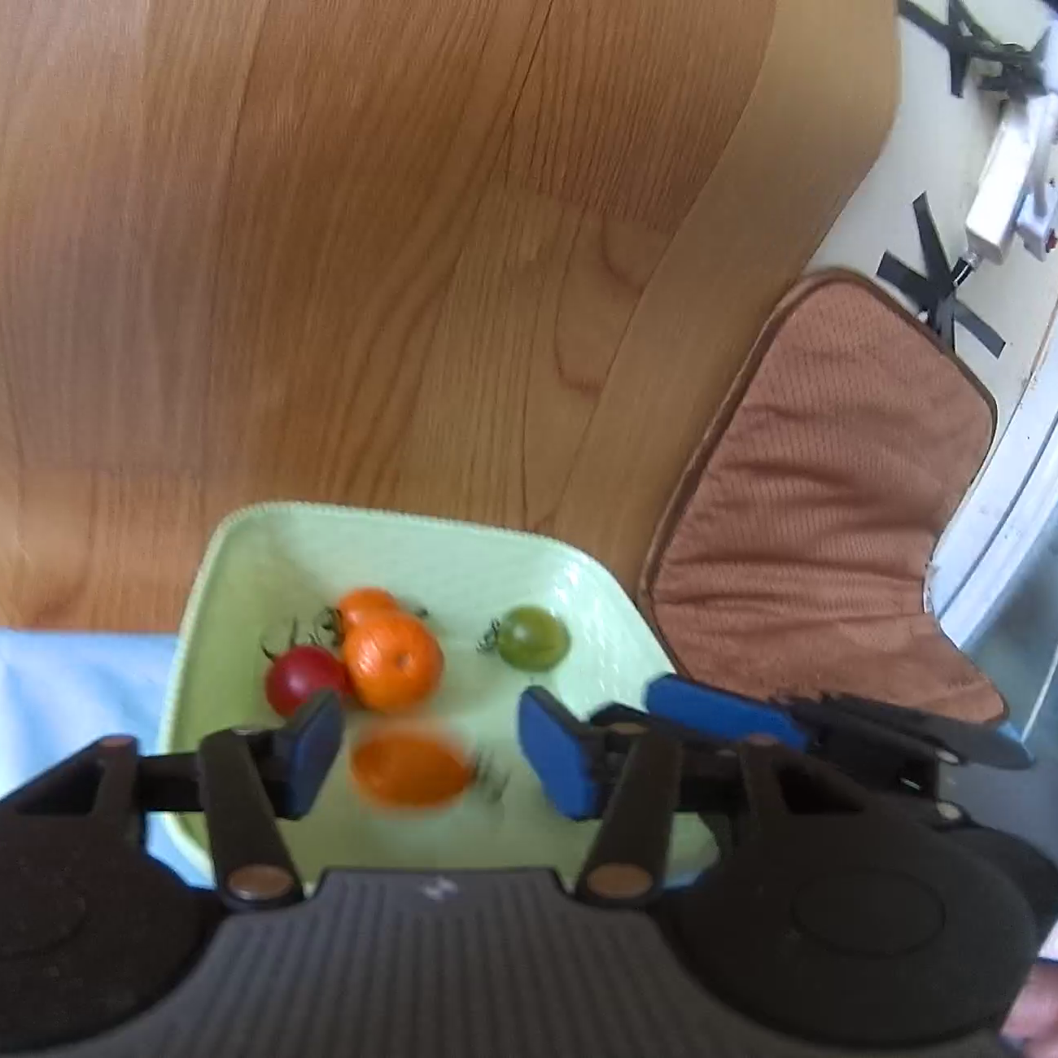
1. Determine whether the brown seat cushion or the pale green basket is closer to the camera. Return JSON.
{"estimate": "pale green basket"}
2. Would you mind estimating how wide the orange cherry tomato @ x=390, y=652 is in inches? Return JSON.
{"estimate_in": 1.4}
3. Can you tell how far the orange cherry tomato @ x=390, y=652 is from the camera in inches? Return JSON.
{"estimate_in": 8.6}
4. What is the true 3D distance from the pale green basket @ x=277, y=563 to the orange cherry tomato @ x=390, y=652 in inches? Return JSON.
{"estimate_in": 2.6}
